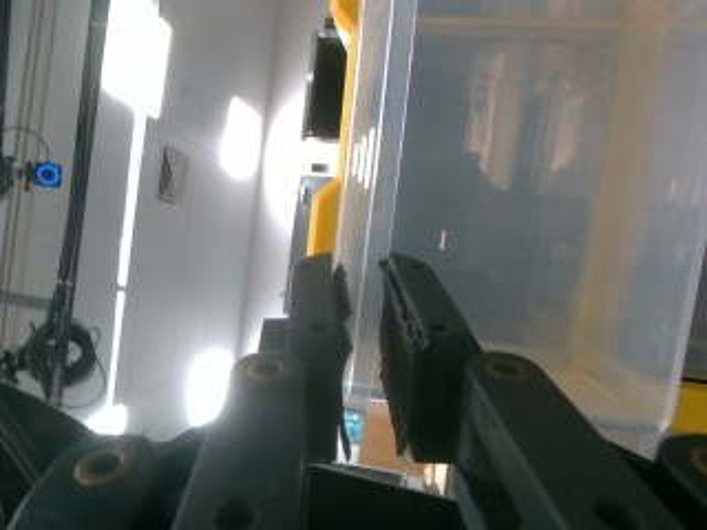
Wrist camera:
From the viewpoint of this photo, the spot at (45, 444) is 1.186 m away.
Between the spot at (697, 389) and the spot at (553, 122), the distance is 0.105 m.
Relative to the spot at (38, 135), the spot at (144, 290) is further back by 0.969 m.
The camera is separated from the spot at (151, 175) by 2.930 m.
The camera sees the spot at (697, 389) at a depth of 0.175 m.
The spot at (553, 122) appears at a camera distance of 0.178 m.
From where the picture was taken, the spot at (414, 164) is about 0.175 m away.
